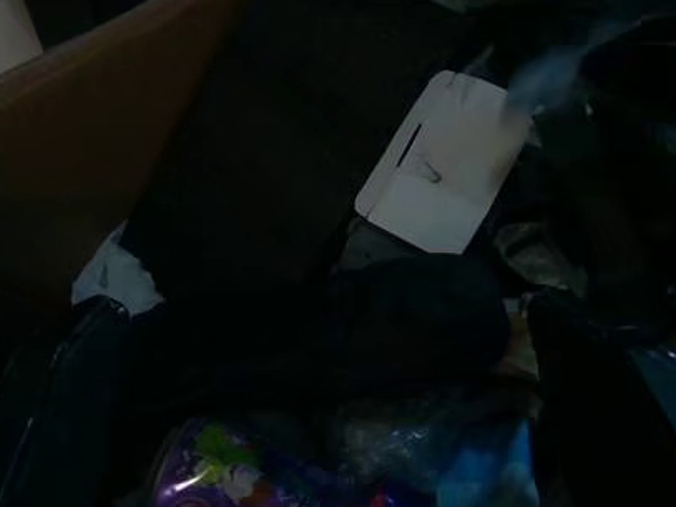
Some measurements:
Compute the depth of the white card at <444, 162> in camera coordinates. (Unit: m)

0.340 m

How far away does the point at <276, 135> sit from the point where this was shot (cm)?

39.1 cm

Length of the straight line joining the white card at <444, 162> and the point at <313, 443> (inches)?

5.8 in

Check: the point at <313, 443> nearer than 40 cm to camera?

yes

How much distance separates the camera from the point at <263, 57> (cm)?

39.9 cm

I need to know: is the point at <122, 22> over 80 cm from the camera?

no

